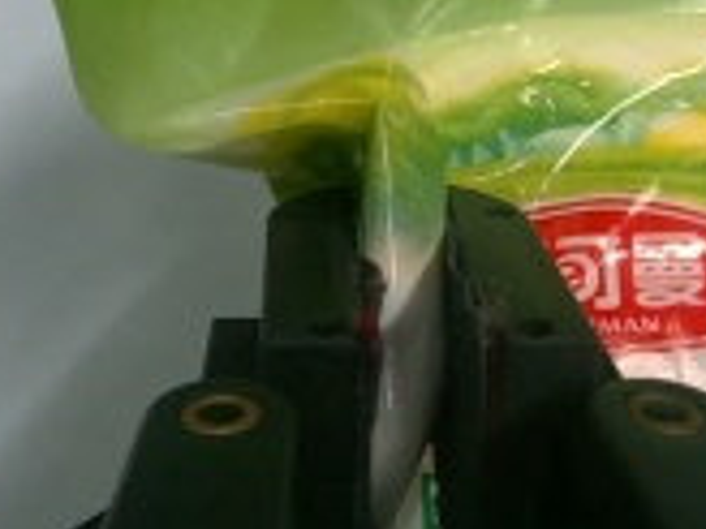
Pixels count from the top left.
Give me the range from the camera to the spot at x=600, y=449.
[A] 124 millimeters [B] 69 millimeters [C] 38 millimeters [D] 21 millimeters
[B]
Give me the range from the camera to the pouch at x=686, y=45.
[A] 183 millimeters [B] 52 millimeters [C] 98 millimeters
[C]
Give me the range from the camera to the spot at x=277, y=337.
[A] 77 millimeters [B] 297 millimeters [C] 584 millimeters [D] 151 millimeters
[A]
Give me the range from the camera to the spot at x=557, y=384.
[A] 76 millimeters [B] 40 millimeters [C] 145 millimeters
[A]
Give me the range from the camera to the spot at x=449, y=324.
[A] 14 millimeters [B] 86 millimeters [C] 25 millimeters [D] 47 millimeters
[B]
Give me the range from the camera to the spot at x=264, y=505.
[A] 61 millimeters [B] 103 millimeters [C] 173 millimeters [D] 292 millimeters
[A]
